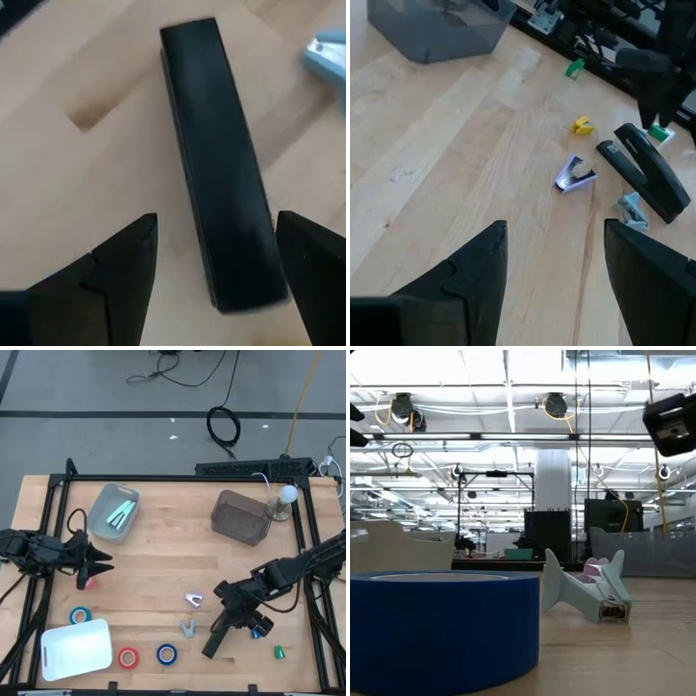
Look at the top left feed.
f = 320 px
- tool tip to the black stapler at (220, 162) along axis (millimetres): 35
